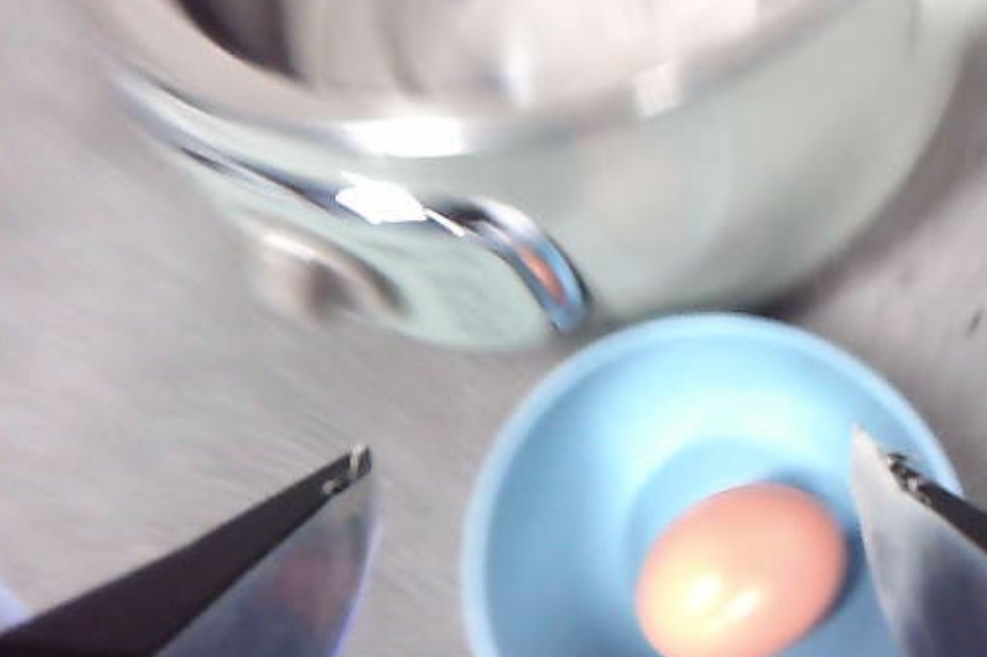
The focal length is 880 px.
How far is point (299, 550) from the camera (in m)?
0.093
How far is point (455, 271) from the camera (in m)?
0.202
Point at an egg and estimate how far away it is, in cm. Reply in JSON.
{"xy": [744, 576], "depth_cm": 22.2}
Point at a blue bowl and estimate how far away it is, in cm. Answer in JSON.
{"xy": [551, 480], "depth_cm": 24.0}
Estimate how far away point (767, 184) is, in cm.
20.4
